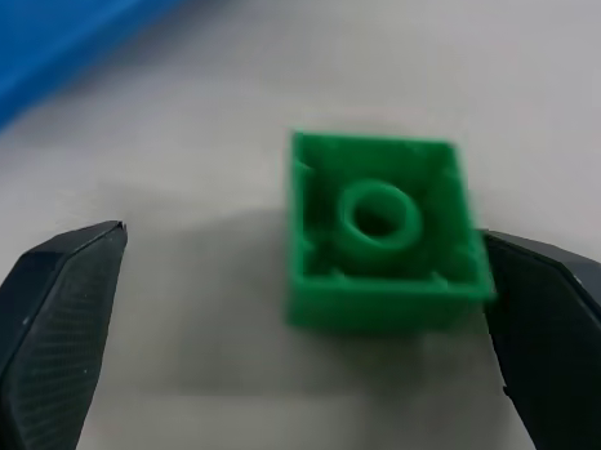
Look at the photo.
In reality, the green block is 3.1 cm wide.
